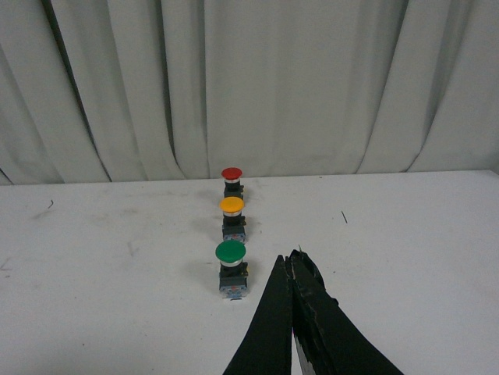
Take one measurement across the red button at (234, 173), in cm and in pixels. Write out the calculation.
Real size ≈ 3.7 cm
Edges: (221, 173), (242, 173)
Apparent size = 242 − 221 = 21 px
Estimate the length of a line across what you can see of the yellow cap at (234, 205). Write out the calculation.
Real size ≈ 3.6 cm
Edges: (220, 205), (243, 205)
Apparent size = 243 − 220 = 23 px
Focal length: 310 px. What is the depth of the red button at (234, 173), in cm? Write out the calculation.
Depth = focal length × real size / apparent size = 310 × 3.7 / 21 = 54.6 cm
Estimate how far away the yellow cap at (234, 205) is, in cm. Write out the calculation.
Depth = focal length × real size / apparent size = 310 × 3.6 / 23 = 48.5 cm
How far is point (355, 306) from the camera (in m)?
0.40
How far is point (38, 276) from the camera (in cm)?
46.1
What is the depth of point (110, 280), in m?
0.45
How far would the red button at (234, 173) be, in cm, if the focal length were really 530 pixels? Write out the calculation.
Depth = focal length × real size / apparent size = 530 × 3.7 / 21 = 93.4 cm
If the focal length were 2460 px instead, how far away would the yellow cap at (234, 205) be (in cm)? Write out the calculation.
Depth = focal length × real size / apparent size = 2460 × 3.6 / 23 = 385.0 cm
